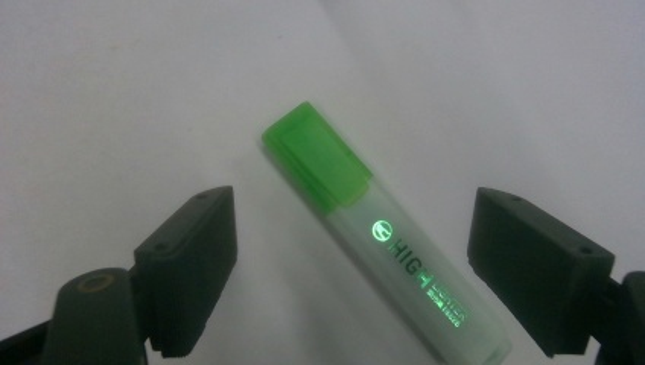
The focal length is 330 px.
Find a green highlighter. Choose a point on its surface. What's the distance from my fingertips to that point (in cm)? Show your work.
Where the fingertips would meet: at (348, 201), depth ≈ 11.2 cm
Green highlighter: at (385, 244), depth ≈ 11.9 cm
Forward = object depth − fingertip depth = 11.9 − 11.2 = 0.7 cm
Right of the fingertips ≈ 1.4 cm
Down from the fingertips ≈ 1.6 cm
Straight-line distance = √(forward² + right² + down²) = √(0.7² + 1.4² + 1.6²) = 2.2 cm
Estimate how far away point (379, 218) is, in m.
0.120
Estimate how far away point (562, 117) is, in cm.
15.6
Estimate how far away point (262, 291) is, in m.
0.124
